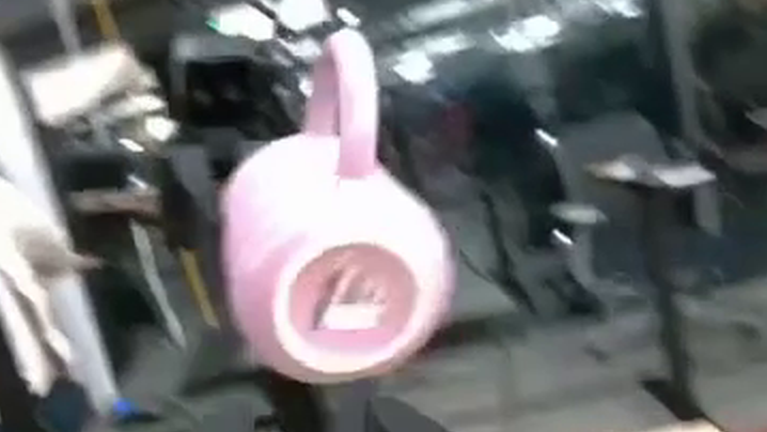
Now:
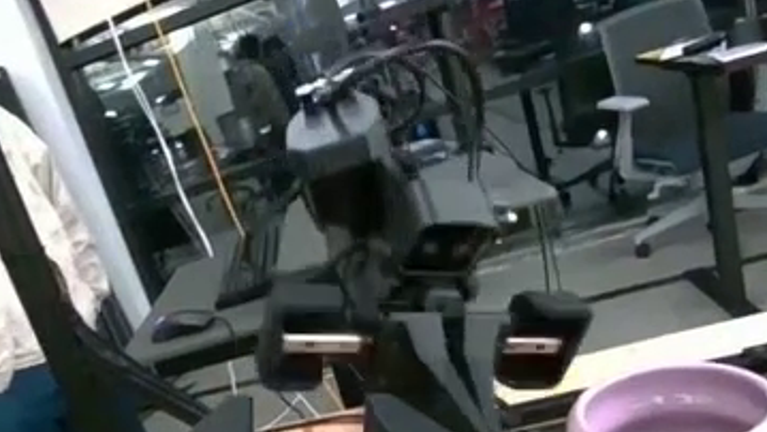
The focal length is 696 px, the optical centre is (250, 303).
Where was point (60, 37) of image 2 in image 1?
[49, 122]
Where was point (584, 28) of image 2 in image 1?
[544, 142]
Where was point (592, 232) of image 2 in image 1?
[554, 336]
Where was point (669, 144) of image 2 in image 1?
[623, 254]
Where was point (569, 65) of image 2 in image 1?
[530, 176]
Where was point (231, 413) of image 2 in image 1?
on the gripper
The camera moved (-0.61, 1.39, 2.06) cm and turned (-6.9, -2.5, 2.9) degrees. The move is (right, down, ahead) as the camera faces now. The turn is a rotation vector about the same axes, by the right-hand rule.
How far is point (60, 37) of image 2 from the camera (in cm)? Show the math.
Match in image 1: (49, 122)
Lens distortion: small
With the camera's turn undone = (49, 122) rotated by (6.9, 2.5, -2.9) degrees = (63, 42)
Disparity in y = 42 − 37 = 5 px, too small to triangulate
Depth ≈ 373.3 cm
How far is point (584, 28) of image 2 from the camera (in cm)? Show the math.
Match in image 1: (544, 142)
Lens distortion: small
With the camera's turn undone = (544, 142) rotated by (6.9, 2.5, -2.9) degrees = (581, 30)
Disparity in x = 581 − 584 = -3 px, too small to triangulate
Depth ≈ 340.8 cm
